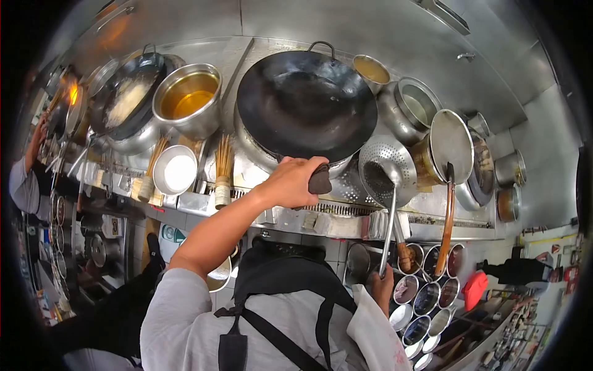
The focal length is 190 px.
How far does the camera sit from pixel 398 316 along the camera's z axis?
1.893 ft

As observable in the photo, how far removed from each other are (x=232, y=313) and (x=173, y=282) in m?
0.117

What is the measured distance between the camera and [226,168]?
0.607m

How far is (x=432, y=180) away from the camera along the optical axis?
0.600 metres

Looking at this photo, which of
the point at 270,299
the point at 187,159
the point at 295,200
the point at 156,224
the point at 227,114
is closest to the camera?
the point at 270,299

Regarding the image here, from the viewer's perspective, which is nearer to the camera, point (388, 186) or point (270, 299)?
point (270, 299)

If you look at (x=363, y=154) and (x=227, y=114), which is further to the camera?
(x=227, y=114)

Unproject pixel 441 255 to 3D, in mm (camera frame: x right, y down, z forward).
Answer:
(468, 219, 480)

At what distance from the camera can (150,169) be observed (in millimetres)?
551

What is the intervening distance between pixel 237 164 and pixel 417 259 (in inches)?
31.35

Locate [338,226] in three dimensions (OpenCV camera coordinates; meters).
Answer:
(0.128, 0.125, 0.631)

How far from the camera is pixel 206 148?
2.186 feet

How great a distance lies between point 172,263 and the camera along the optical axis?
28.3cm

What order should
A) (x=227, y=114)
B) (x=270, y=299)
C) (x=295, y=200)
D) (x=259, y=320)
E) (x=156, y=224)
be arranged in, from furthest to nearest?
(x=156, y=224), (x=227, y=114), (x=295, y=200), (x=270, y=299), (x=259, y=320)

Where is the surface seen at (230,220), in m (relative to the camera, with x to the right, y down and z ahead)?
(-0.126, 0.055, 0.320)

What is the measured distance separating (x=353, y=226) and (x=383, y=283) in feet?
0.748

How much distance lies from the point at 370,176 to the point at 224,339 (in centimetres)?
67.3

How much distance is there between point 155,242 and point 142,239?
0.159 metres

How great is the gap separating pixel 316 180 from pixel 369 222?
334mm

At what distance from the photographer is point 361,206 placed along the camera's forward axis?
72.5cm

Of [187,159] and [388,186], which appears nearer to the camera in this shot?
[187,159]

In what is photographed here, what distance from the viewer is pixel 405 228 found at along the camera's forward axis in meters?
0.588

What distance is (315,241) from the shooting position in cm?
142.0
